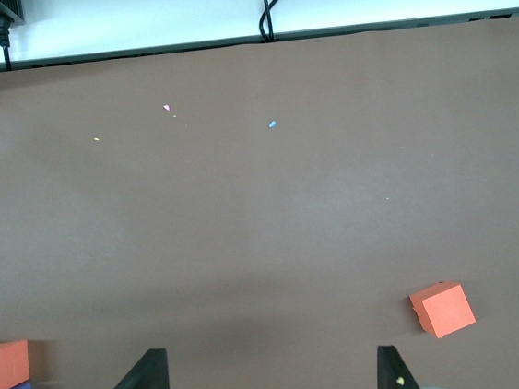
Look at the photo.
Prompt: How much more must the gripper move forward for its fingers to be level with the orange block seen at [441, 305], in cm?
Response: About 33.4 cm.

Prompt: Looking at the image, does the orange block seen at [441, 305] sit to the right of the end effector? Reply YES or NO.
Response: YES.

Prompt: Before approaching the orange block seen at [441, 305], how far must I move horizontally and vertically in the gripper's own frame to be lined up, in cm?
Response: 22.0 cm to the right / 10.0 cm down.

